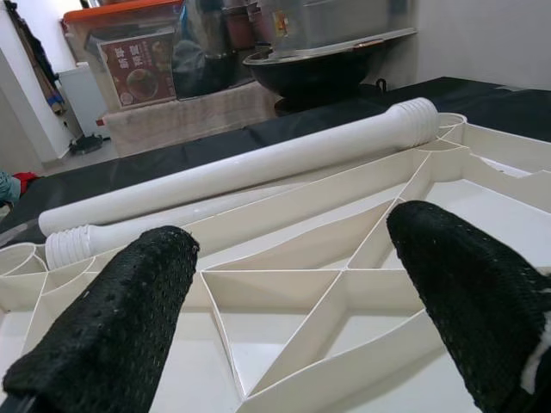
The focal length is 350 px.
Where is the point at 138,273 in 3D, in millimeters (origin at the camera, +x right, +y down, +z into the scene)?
(-30, 14, 72)

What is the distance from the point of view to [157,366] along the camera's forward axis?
75 millimetres

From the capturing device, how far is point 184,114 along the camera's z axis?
1.088 metres

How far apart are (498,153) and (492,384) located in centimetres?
36.7

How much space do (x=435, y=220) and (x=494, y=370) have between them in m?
0.033

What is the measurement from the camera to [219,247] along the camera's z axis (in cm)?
32.5

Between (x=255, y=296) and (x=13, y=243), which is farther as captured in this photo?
(x=13, y=243)

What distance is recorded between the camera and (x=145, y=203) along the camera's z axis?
338mm

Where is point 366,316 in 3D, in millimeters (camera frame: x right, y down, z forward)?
(53, 69, 219)

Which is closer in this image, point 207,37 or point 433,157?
point 433,157

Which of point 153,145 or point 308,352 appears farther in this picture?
point 153,145

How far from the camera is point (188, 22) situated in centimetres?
100.9

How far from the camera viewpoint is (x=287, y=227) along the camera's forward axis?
0.339 meters

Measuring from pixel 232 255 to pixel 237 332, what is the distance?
3.68 inches

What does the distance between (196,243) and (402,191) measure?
239mm

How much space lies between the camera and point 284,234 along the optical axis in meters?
0.328

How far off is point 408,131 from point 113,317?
0.359m

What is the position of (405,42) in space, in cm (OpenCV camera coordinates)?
(29.8, -39.0, 84.1)

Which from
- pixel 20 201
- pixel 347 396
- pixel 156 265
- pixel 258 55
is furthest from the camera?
pixel 258 55

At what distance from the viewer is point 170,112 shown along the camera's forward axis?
1.076 metres

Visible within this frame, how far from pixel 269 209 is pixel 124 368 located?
0.275 meters

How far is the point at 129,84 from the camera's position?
104.9 centimetres

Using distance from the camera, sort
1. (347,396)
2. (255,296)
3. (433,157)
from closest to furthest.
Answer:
(347,396)
(255,296)
(433,157)
